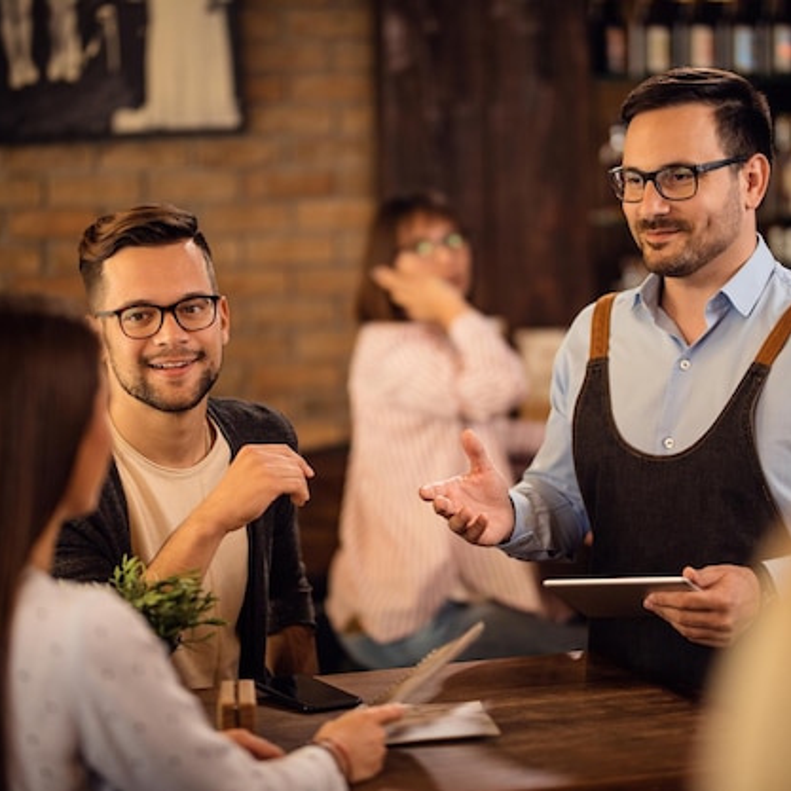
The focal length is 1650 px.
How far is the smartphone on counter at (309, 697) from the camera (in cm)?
233.8
